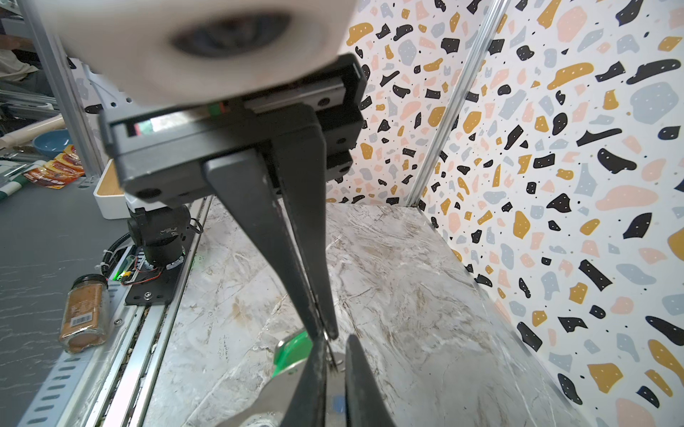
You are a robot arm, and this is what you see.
> How much distance separates the camera from the surface at 507,400, in m?
roughly 0.439 m
> How much distance separates the camera from the surface at 527,72, in m?
roughly 0.592 m
> How much distance separates the camera from the surface at 441,28, in m?
roughly 0.671 m
> How much distance separates the camera from the surface at 604,293, in m?
roughly 0.447 m
> How much distance separates the camera from the surface at 620,13, in m?
roughly 0.444 m
> How much distance separates the camera from the surface at 407,225, in m?
roughly 0.819 m
> What's the distance from my viewpoint to the surface at 518,342, in m?
roughly 0.555 m
> Length of the straight line joining the surface at 527,72 and the surface at 507,400, in m?
roughly 0.680 m
